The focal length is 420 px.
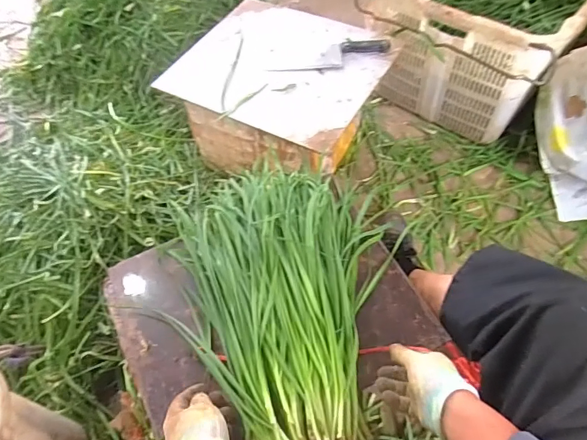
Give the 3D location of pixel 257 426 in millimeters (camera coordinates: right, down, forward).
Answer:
(-46, 265, 540)

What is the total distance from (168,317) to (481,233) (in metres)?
0.760

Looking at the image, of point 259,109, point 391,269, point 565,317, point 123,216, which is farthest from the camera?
point 123,216

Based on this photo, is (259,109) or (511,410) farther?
(259,109)

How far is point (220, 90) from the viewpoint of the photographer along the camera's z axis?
93.1 cm

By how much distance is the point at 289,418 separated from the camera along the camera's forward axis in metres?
0.523

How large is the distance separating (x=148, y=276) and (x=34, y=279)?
35.6cm

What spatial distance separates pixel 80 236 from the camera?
970 mm

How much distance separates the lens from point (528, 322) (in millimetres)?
487

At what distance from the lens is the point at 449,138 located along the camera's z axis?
1186 mm

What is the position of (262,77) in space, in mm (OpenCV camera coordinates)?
(-70, -322, 947)

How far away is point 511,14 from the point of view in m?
1.072

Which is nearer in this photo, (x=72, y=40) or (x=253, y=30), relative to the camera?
(x=253, y=30)

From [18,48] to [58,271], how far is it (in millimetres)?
1172

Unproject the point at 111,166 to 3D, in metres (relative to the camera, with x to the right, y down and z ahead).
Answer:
(-0.481, -0.141, 1.106)

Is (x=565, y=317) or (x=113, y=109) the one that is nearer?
(x=565, y=317)

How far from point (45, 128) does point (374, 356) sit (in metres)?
1.198

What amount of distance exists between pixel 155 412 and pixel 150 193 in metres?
0.616

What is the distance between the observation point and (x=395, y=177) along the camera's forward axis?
1.134 meters

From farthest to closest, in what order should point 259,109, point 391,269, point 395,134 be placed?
point 395,134 > point 259,109 > point 391,269

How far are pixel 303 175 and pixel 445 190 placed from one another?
47.7 cm

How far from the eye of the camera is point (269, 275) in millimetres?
624

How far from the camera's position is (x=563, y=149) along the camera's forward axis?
95.1 centimetres
